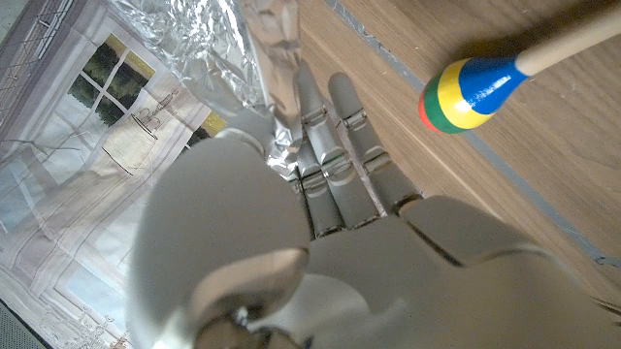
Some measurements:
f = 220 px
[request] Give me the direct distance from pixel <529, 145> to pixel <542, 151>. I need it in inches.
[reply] I get 0.4 inches.
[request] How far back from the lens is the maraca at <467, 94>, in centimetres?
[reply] It's roughly 16.6 centimetres from the lens.
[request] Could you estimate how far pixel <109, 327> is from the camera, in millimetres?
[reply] It's 497 millimetres away.
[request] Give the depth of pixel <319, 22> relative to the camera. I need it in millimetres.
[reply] Close to 313 millimetres.
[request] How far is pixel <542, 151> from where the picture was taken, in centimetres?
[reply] 20.6 centimetres.
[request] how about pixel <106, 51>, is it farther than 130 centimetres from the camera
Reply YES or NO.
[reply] NO
